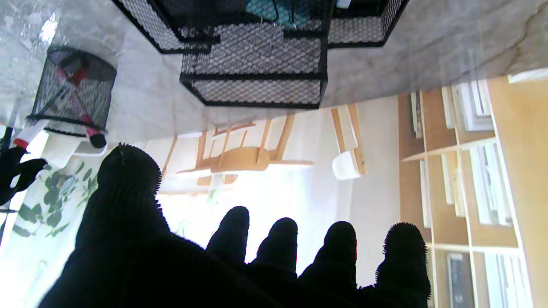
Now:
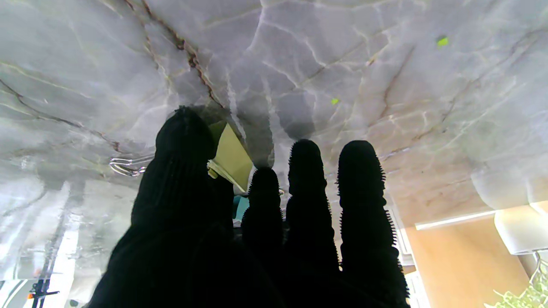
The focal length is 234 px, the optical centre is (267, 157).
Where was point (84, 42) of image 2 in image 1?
out of view
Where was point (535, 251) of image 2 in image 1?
out of view
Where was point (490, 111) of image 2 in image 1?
out of view
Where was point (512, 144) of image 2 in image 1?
out of view
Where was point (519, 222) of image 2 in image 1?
out of view
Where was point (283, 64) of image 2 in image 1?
out of view
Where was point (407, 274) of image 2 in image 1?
[479, 141]
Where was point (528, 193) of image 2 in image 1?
out of view
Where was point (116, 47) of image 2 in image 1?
out of view
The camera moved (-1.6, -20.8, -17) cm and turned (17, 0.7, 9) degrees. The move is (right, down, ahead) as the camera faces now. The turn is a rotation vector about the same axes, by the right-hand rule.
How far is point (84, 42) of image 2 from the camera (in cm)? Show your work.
In image 1: out of view, so can't triangulate
Estimated depth ≈ 7.5 cm
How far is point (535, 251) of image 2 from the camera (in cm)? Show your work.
In image 1: out of view, so can't triangulate
Estimated depth ≈ 37.7 cm
